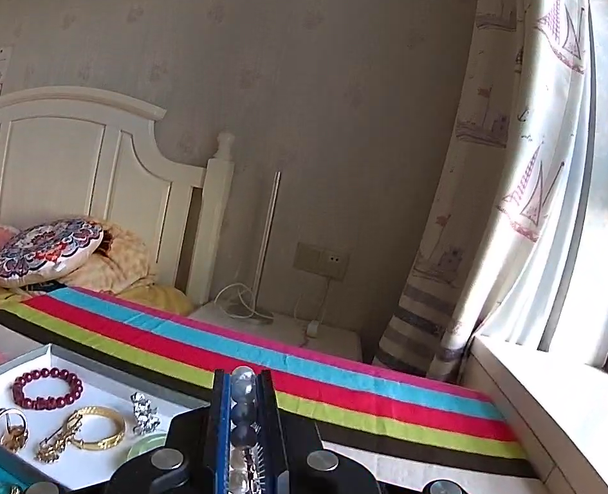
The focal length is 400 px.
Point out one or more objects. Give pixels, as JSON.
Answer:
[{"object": "window sill", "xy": [589, 438]}, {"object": "white pearl necklace", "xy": [238, 493]}]

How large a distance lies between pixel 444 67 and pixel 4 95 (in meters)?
1.831

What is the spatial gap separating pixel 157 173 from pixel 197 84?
14.06 inches

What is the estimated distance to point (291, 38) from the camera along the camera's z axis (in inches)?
50.17

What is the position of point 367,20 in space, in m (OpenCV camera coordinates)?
(0.252, -0.804, 1.244)

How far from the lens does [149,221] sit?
1335mm

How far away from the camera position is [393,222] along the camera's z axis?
129.0cm

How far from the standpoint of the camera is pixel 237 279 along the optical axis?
4.413ft

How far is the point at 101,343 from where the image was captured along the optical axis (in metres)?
0.496

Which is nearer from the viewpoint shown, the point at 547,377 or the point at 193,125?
the point at 547,377

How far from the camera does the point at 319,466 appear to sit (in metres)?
0.068

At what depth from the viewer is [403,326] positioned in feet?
3.293

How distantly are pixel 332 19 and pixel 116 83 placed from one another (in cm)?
85.4

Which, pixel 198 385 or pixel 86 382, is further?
pixel 198 385

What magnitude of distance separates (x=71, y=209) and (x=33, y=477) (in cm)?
139.7

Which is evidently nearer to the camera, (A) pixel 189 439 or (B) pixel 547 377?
(A) pixel 189 439

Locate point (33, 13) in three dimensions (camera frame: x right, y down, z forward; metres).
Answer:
(-1.238, -1.204, 1.361)

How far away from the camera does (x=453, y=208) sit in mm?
977
